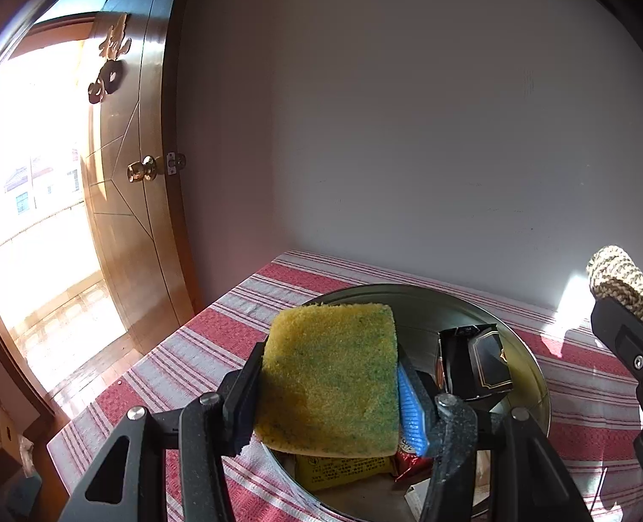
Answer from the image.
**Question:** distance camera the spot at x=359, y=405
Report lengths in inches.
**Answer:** 3.4 in

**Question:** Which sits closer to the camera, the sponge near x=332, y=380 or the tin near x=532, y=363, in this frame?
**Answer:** the sponge

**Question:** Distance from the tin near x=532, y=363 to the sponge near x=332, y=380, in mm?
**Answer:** 225 mm

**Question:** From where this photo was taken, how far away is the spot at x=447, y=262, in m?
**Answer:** 0.452 m

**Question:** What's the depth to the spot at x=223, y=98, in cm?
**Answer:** 52.1 cm

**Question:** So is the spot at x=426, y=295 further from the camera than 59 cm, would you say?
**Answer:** no

